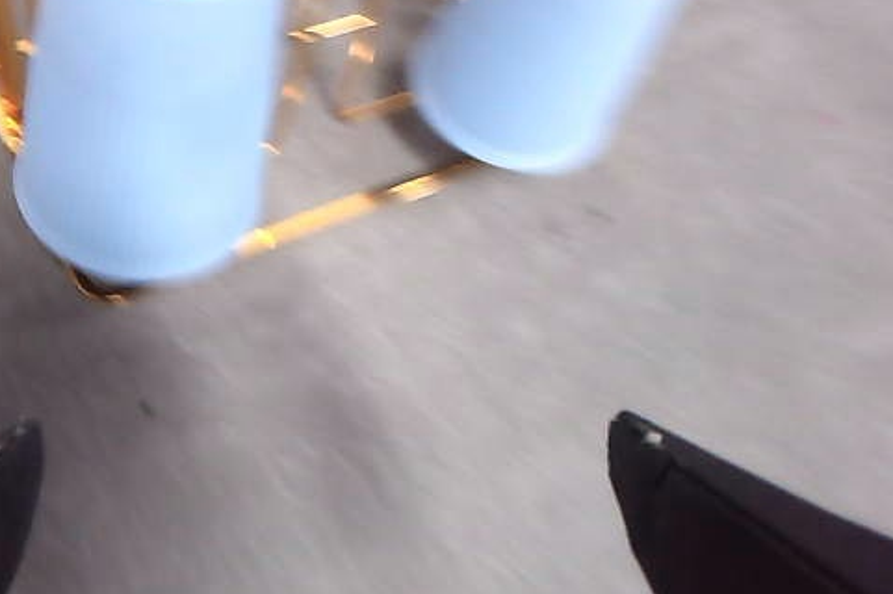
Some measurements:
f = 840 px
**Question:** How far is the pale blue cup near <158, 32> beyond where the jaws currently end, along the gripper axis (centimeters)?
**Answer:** 10.1 centimeters.

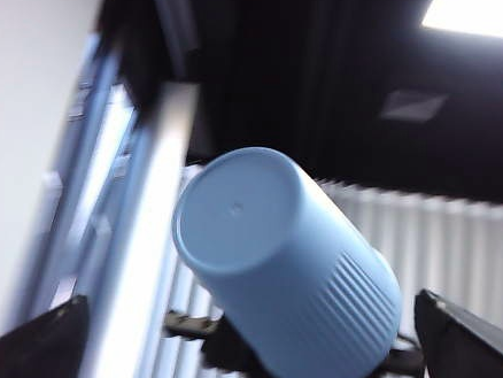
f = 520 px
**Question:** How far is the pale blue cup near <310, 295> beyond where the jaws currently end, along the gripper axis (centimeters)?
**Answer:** 3.8 centimeters.

